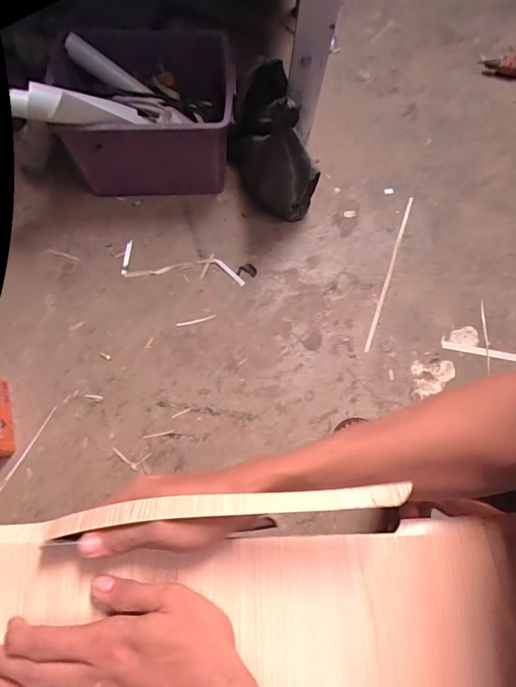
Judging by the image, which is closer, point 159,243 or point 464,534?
point 464,534

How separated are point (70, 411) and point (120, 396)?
146 mm

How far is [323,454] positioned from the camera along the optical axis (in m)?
0.31

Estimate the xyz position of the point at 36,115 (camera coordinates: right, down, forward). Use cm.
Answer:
(-57.7, -59.3, 107.6)

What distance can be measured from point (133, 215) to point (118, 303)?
1.017 ft

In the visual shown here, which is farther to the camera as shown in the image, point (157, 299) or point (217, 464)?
point (157, 299)

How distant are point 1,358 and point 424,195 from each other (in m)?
1.47

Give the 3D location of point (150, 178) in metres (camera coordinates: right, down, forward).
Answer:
(-0.338, -0.518, 1.298)

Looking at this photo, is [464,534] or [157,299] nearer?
[464,534]

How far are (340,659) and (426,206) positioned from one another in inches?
56.34

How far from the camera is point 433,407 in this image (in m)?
0.31

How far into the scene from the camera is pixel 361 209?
143.6cm

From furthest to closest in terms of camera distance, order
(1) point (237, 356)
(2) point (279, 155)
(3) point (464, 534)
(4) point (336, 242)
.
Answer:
1. (4) point (336, 242)
2. (1) point (237, 356)
3. (2) point (279, 155)
4. (3) point (464, 534)

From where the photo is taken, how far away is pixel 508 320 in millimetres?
1322

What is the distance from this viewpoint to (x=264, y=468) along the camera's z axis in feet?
1.00

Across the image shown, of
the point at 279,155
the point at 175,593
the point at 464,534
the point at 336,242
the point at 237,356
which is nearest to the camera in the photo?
the point at 175,593

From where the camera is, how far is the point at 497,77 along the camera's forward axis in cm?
158.9

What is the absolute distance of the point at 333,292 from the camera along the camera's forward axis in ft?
4.37

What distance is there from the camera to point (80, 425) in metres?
1.19

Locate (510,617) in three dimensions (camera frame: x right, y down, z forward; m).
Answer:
(0.184, 0.199, 0.301)

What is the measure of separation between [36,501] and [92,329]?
1.611ft

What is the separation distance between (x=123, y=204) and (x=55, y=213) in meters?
0.23

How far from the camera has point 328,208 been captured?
1421mm
